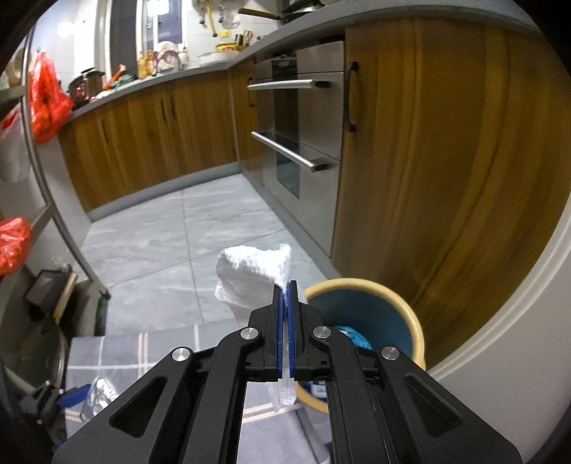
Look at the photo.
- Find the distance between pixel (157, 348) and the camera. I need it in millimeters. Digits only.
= 325
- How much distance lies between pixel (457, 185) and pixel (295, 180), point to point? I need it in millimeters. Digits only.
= 548
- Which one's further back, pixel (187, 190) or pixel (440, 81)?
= pixel (187, 190)
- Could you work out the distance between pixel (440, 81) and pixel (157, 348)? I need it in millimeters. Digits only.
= 633
